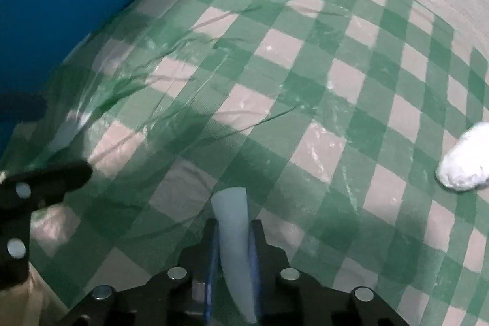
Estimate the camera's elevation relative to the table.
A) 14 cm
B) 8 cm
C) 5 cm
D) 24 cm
A)
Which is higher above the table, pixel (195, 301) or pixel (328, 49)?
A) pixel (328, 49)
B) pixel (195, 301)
B)
